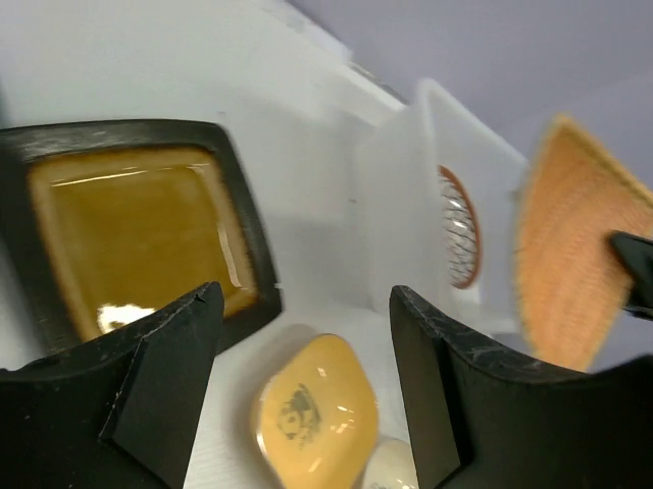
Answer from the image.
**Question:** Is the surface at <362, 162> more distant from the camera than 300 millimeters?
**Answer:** Yes

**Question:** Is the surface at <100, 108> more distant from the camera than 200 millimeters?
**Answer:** Yes

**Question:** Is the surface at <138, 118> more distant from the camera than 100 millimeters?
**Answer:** Yes

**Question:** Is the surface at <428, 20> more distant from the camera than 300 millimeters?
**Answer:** Yes

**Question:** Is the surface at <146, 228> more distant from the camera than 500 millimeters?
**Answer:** No

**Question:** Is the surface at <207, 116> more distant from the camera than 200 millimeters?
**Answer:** Yes

